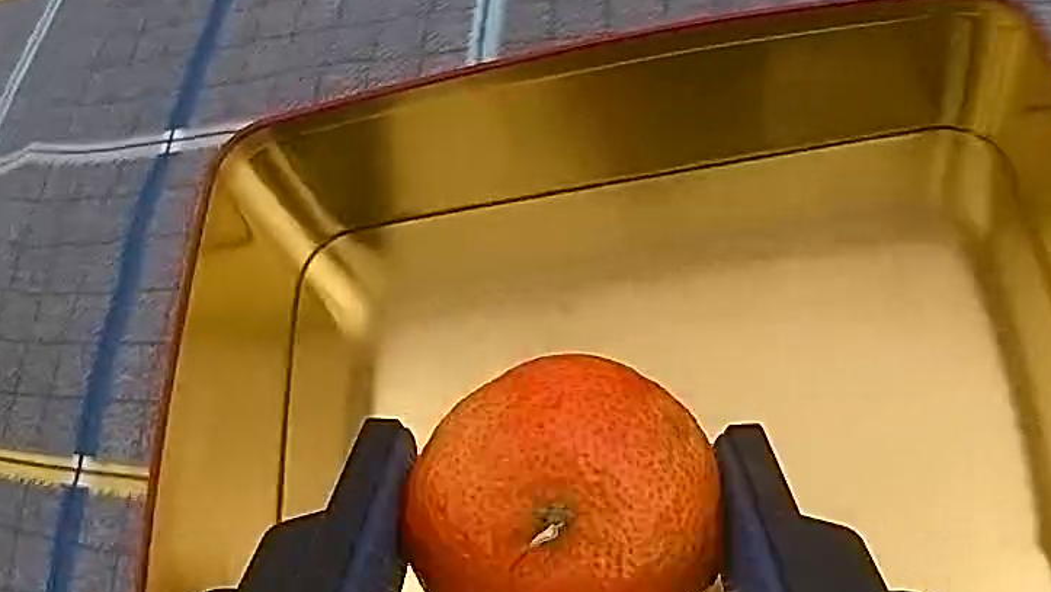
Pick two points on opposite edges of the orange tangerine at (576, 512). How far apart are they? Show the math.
True size ~ 3.9 cm
Edges: (401, 512), (723, 512)
Apparent size = 723 - 401 = 322 px
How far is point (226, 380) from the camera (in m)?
0.176
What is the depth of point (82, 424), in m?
0.217
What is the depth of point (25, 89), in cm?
30.9
